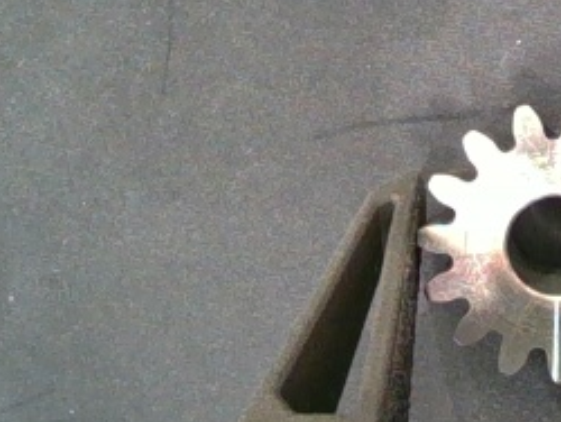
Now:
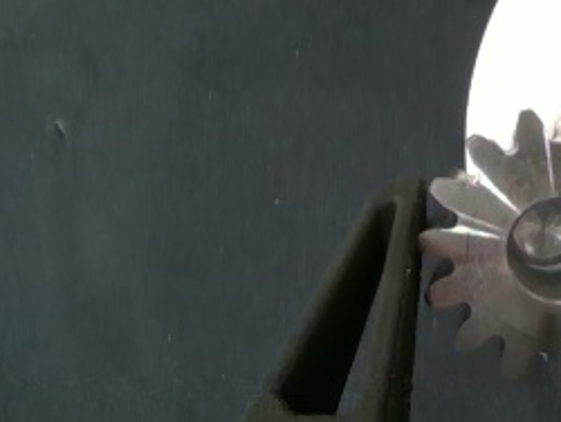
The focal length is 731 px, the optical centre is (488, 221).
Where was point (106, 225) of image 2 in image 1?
out of view
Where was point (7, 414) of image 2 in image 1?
out of view
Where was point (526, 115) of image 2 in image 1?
moved
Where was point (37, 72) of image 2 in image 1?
out of view
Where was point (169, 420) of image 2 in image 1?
out of view
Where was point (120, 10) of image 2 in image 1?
out of view
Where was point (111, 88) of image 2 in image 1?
out of view
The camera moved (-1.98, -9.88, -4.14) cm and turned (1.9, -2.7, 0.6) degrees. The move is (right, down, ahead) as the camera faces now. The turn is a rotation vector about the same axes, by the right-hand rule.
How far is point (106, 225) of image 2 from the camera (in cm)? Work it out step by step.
Match in image 1: out of view, so can't triangulate
Depth ≈ 17.0 cm
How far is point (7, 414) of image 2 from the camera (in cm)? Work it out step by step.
Match in image 1: out of view, so can't triangulate
Depth ≈ 17.7 cm
